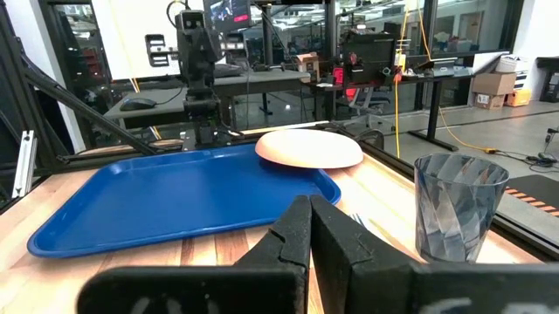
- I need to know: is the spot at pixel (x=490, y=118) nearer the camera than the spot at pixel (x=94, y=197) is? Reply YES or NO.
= NO.
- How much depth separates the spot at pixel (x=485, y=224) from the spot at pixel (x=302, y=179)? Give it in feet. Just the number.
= 0.8
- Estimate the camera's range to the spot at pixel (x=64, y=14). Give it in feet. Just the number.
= 10.0
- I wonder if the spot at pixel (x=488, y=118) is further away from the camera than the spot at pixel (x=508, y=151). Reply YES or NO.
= YES.
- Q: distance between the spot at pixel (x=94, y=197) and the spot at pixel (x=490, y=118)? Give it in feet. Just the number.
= 15.4
